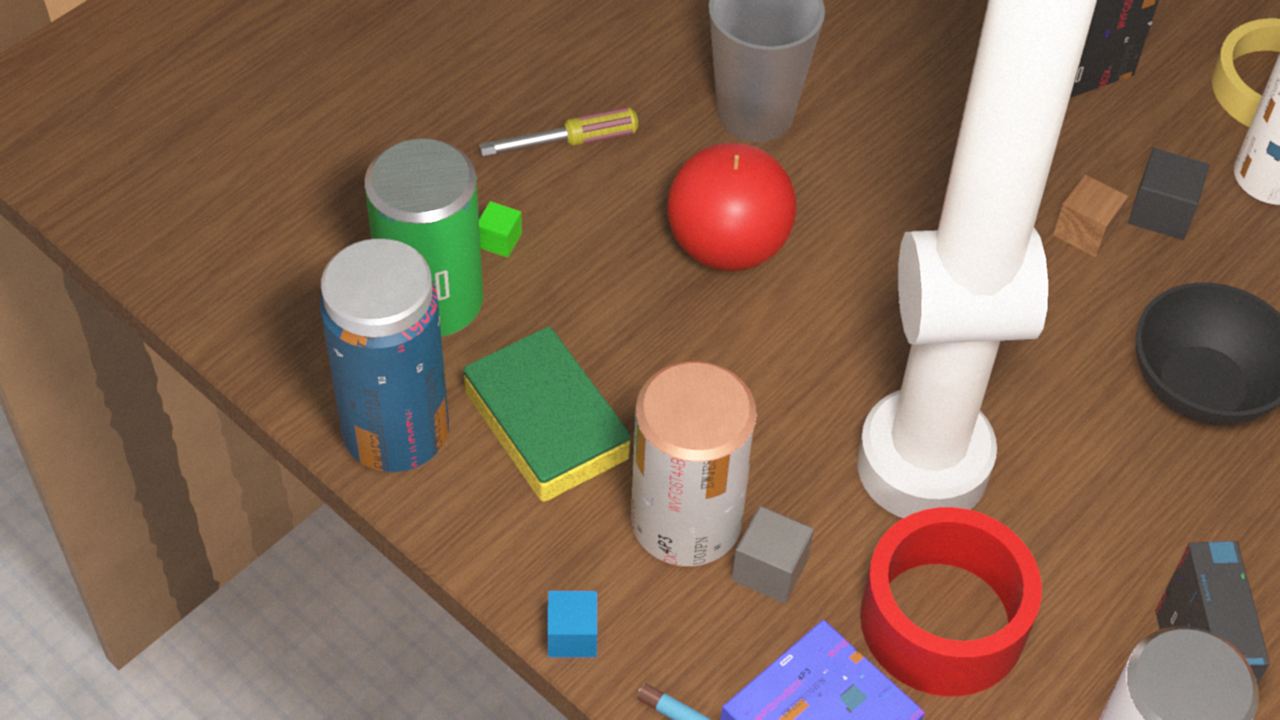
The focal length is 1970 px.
Between the block near column 499, row 229 and the jar near column 385, row 354, the one lying at greater depth is the block.
Of the screwdriver near column 571, row 132 and the battery near column 667, row 704, the one sitting further away is the screwdriver.
The segment joining the jar near column 385, row 354 and the screwdriver near column 571, row 132 has a length of 0.3 m.
The range from the camera to the spot at pixel column 1097, row 681 is 1.1 m.
